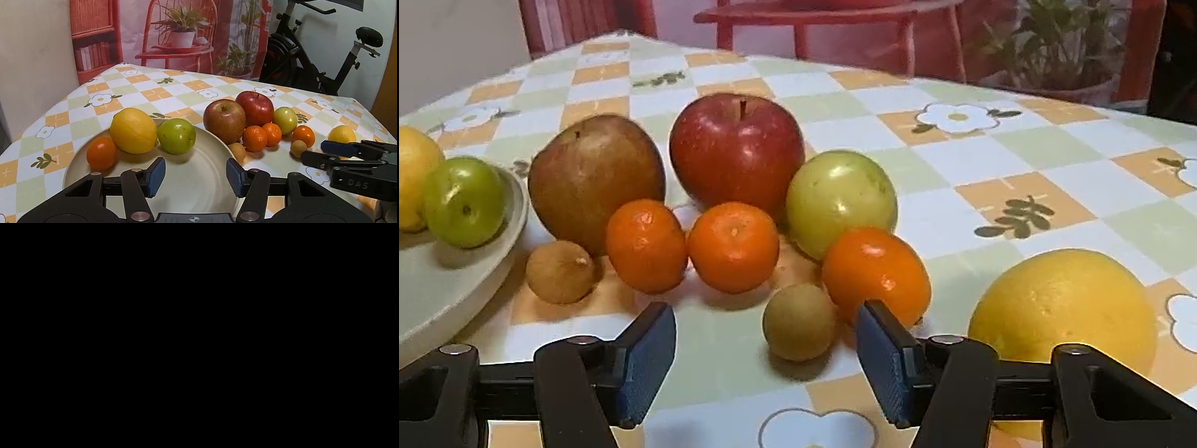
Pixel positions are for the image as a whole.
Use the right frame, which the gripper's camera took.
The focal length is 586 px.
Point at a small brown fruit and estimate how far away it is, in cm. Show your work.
Position in the image: (799, 320)
Edge pixels: (789, 285), (811, 362)
Size in pixels = √((811 - 789)² + (362 - 285)²) = 80 px
Actual size ≈ 2.9 cm
Depth = focal length · actual size / size in pixels = 586 · 2.9 / 80 = 21.2 cm
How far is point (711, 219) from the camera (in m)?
0.246
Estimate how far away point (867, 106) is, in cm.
43.3
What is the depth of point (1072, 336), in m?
0.136
